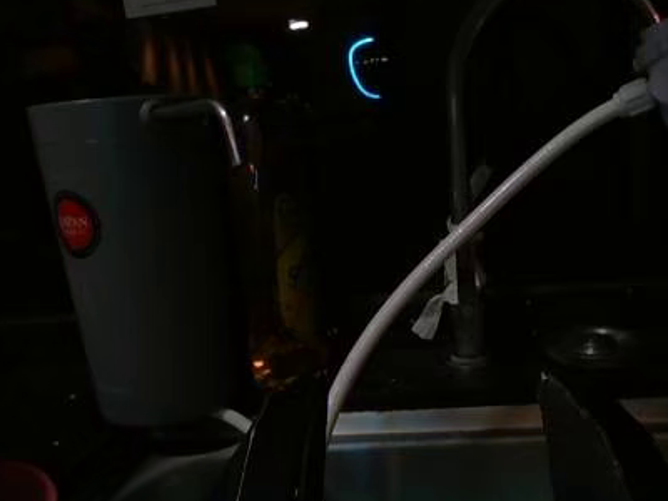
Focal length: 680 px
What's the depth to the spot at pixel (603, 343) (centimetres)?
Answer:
Close to 52.8 cm.
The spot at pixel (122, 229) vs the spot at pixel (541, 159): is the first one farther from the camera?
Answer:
Yes.
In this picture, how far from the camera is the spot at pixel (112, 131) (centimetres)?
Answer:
Looks like 46.0 cm.
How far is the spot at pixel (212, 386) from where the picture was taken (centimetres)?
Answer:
About 52.1 cm from the camera.
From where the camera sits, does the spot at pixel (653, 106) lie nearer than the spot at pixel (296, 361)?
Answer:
Yes.
